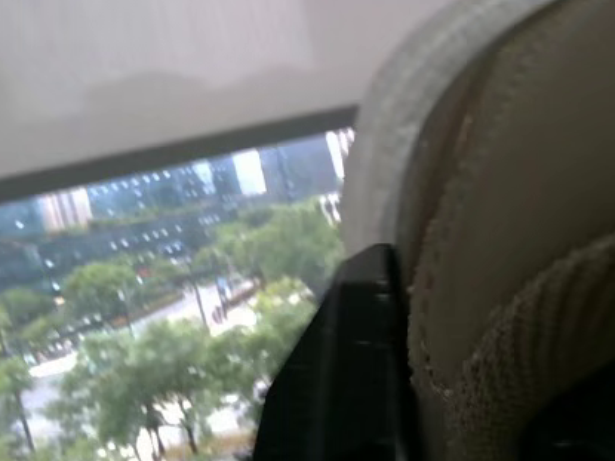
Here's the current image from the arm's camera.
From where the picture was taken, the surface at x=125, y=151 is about 0.700 meters away.
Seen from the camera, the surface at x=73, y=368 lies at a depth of 0.776 meters.
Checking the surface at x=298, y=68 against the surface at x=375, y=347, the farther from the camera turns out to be the surface at x=298, y=68.
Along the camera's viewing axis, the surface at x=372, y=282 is 0.080 meters out.
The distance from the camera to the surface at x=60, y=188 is 0.700 meters.
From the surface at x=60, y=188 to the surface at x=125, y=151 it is 0.085 meters.
